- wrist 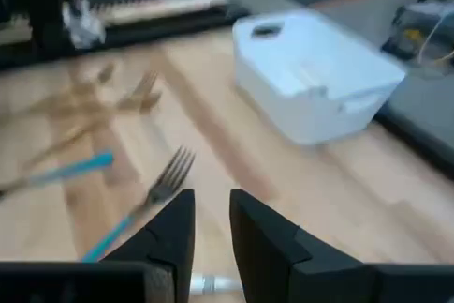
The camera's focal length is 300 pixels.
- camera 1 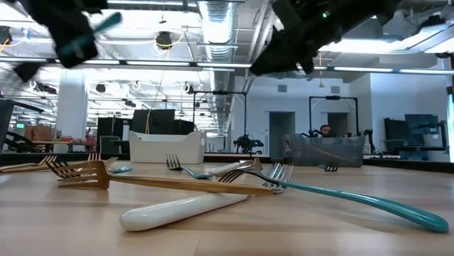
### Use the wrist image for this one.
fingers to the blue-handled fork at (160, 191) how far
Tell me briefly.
The distance separating the blue-handled fork at (160, 191) from the fingertips is 217 mm.

